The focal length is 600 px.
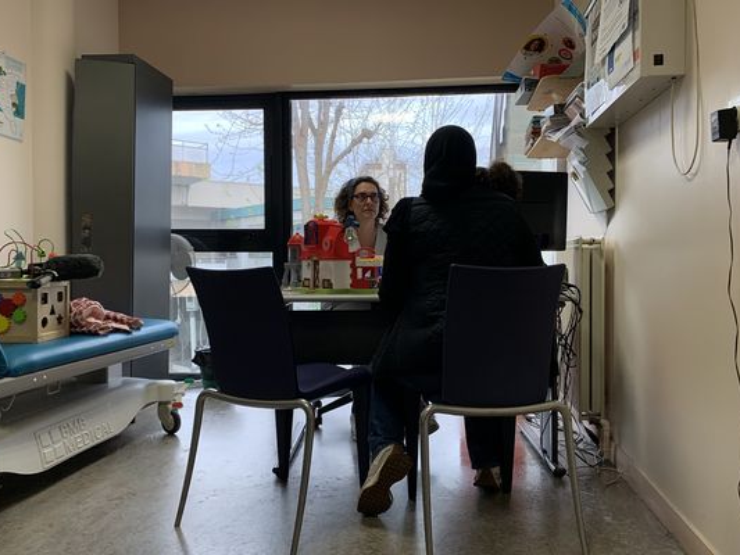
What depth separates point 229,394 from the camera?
1.84 m

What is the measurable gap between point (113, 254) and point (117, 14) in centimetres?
184

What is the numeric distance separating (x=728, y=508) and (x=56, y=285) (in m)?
2.42

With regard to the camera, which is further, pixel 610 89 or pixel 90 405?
pixel 90 405

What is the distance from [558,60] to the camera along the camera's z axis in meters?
3.10

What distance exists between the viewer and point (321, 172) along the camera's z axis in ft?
14.0

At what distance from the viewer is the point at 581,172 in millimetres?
2623

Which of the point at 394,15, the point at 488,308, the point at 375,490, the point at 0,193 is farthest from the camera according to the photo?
the point at 394,15

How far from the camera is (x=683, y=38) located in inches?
69.9

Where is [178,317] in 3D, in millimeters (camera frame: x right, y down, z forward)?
(-1396, 288, 4405)

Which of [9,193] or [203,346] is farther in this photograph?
[203,346]

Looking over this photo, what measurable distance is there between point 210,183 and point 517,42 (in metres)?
2.32

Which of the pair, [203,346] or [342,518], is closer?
[342,518]

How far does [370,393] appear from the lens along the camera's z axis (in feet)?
6.62

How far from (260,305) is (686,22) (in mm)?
1501

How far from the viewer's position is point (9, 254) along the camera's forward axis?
3.24 meters

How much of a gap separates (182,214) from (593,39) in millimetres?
3034

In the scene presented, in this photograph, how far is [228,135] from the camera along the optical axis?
434 centimetres

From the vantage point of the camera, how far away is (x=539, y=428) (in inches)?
114

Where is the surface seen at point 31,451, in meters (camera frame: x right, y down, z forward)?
(-1.18, 0.61, 2.11)

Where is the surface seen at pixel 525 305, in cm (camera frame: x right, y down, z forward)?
(42, 8, 161)

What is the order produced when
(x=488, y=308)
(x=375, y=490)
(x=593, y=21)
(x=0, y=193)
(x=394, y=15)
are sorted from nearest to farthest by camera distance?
1. (x=488, y=308)
2. (x=375, y=490)
3. (x=593, y=21)
4. (x=0, y=193)
5. (x=394, y=15)

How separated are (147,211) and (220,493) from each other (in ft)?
6.61
